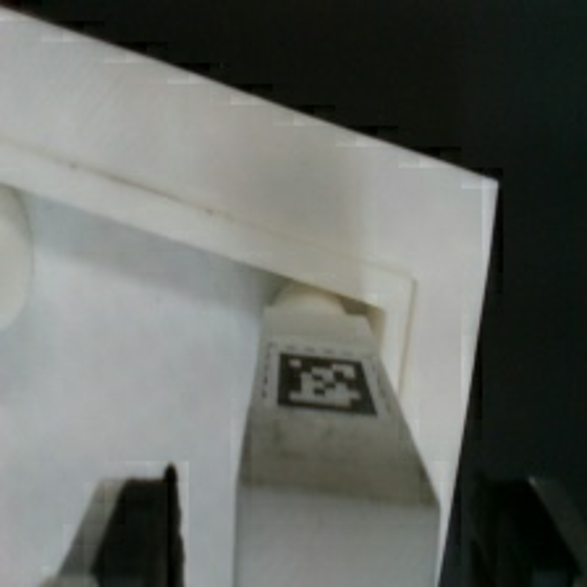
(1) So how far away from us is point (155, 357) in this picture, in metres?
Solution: About 0.150 m from the camera.
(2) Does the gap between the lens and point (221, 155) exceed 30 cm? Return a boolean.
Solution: False
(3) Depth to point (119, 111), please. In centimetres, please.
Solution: I'd say 11.6 cm.
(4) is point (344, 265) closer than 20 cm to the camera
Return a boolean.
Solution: True
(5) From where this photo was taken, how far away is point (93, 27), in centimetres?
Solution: Maybe 13.9 cm.
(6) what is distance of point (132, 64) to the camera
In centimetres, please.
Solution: 11.4 cm.
